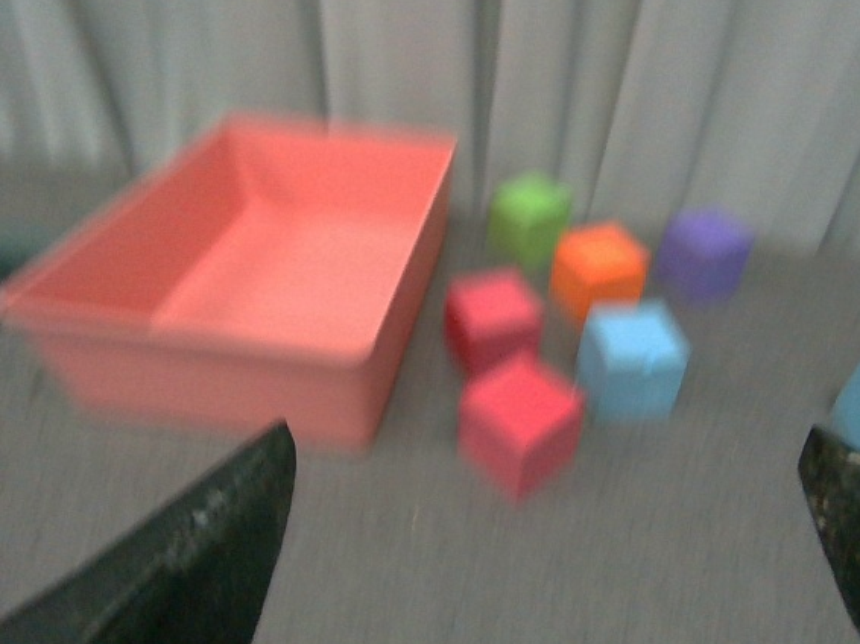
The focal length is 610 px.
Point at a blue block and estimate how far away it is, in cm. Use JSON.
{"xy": [632, 354], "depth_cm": 42.7}
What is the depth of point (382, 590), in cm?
34.5
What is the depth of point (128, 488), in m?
0.390
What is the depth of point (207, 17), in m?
0.617
